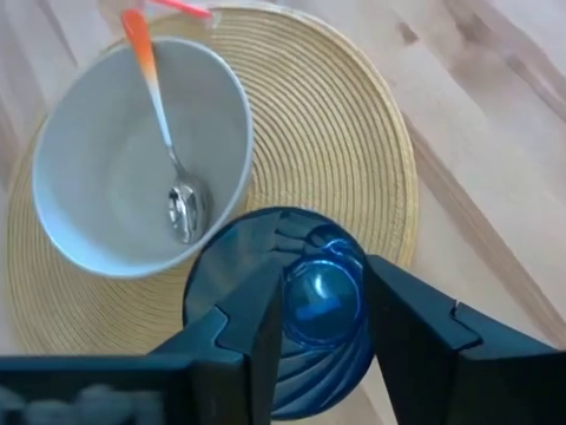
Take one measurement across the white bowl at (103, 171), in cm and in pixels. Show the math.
Real size ≈ 16.5 cm
Edges: (56, 246), (231, 71)
Size in the image = √((231 − 56)² + (246 − 71)²) = 247 px
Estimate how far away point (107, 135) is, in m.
0.312
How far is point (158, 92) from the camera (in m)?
0.279
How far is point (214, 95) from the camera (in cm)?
28.2
